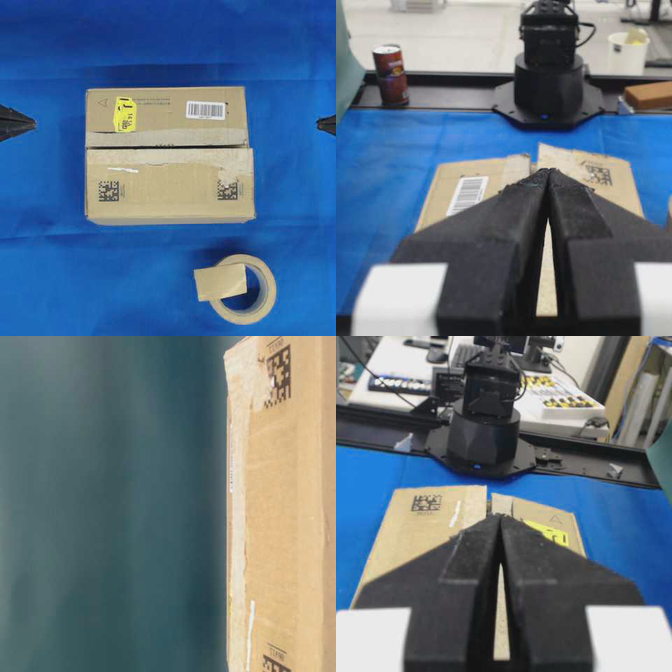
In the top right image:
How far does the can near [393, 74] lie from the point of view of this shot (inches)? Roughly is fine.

roughly 33 in

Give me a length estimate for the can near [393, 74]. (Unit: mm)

roughly 114 mm

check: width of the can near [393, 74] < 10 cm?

yes

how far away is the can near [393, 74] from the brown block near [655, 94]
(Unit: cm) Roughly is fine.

roughly 49 cm

